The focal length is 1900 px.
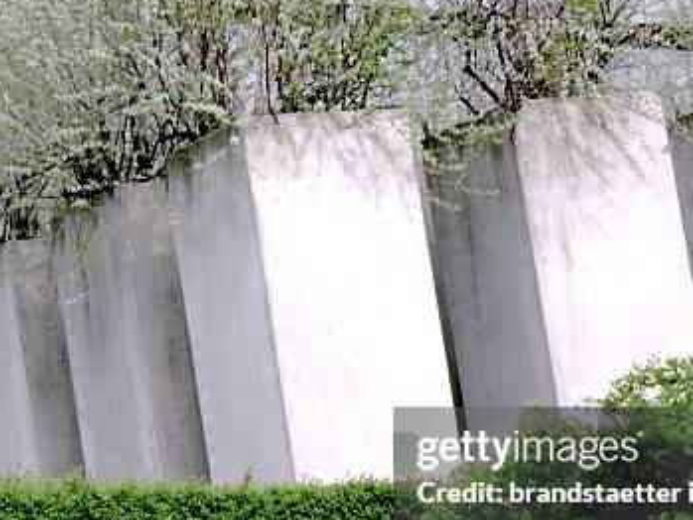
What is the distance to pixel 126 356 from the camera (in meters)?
16.5

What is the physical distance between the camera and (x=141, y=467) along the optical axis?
16468 millimetres

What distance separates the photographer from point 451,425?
14.6 meters

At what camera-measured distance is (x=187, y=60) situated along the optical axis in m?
15.1

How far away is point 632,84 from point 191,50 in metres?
4.10

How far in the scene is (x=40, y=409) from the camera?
17.9 m

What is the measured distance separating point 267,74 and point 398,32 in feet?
3.79

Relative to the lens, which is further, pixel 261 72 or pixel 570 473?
pixel 261 72

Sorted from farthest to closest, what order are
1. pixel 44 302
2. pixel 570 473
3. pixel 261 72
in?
1. pixel 44 302
2. pixel 261 72
3. pixel 570 473

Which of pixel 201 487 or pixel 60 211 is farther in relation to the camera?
pixel 60 211

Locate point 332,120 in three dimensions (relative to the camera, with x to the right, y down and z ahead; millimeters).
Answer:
(-108, -1083, 14753)

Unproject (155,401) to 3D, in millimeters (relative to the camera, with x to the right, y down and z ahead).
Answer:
(-1637, 1219, 16255)

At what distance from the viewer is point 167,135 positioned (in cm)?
1589

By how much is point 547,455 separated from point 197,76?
517 centimetres

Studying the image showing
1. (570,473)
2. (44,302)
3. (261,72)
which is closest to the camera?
(570,473)

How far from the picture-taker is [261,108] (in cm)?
1481

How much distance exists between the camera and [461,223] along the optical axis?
1651cm

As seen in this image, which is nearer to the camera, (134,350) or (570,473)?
(570,473)

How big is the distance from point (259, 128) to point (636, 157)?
3.28 metres

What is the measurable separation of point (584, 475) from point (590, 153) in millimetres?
5195

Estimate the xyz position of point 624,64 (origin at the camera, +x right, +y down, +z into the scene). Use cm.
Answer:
(248, -174, 1709)

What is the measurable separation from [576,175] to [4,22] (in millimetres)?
5235

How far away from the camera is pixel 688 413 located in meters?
10.8
